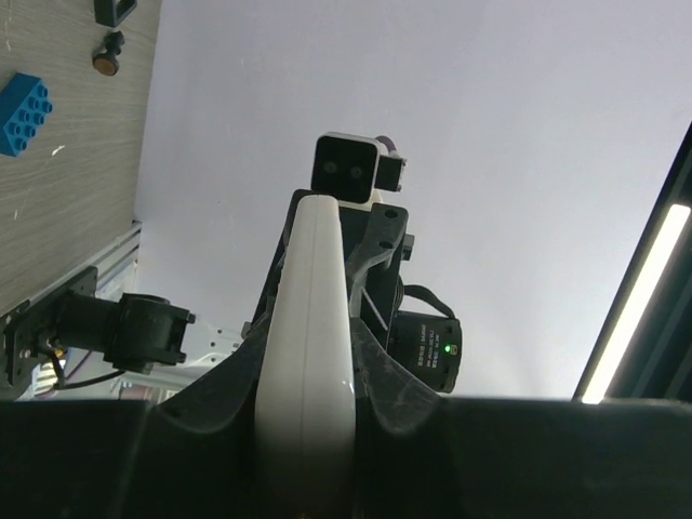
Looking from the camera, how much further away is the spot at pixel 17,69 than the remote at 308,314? 276 mm
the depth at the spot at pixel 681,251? 2179 mm
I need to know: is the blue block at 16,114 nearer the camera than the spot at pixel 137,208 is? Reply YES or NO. YES
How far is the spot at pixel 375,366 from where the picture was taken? 97 mm
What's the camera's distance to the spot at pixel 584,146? 852 mm
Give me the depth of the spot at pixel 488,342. 954 mm
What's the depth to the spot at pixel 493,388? 991 mm
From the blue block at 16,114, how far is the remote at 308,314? 378 mm
